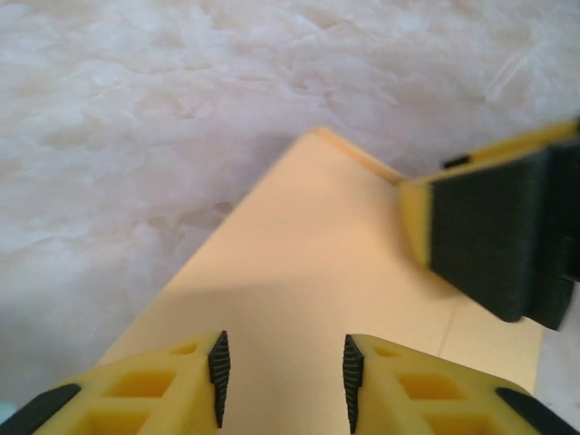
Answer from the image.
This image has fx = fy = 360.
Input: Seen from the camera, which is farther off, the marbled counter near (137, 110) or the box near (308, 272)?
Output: the marbled counter
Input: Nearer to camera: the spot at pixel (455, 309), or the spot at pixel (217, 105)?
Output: the spot at pixel (455, 309)
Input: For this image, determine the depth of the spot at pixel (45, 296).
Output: ~16.2 centimetres
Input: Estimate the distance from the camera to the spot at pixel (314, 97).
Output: ~25.5 centimetres
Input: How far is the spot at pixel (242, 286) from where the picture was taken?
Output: ~15.9 centimetres
